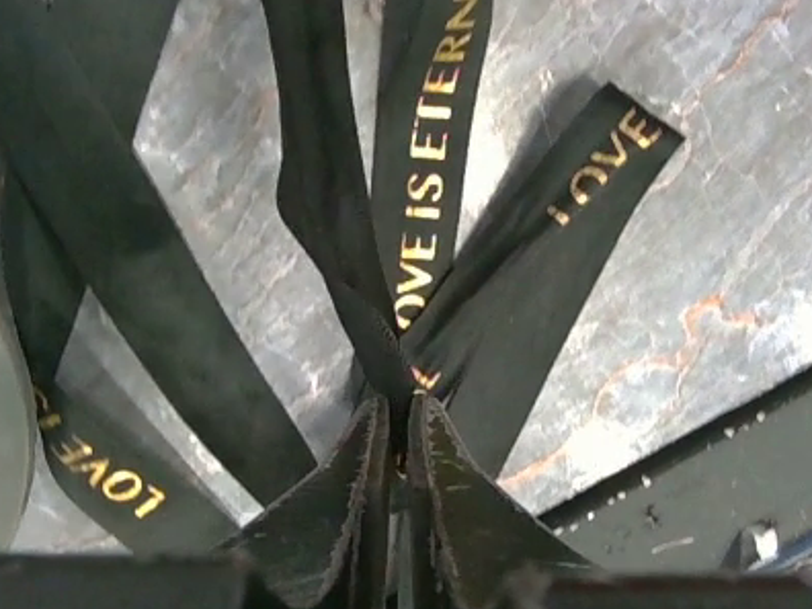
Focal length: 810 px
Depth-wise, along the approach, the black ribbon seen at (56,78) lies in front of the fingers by 77mm.
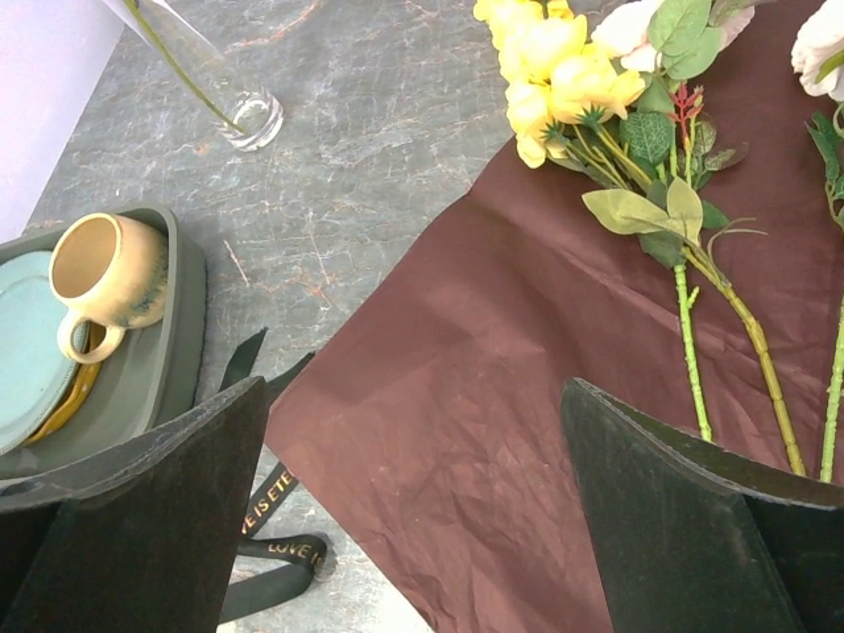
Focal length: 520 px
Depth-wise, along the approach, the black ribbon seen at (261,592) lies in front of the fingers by 12mm.
